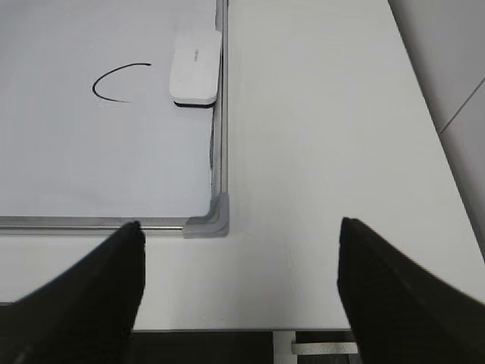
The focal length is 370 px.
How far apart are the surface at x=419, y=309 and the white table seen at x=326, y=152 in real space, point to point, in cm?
Approximately 38.2 cm.

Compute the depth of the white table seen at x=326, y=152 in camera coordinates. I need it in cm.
Approximately 44.6 cm.

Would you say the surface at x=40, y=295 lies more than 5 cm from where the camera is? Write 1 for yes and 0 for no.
1

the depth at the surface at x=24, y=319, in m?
Approximately 0.069 m.

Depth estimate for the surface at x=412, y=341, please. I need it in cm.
Approximately 7.6 cm.

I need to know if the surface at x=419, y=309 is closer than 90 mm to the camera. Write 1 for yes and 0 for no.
1

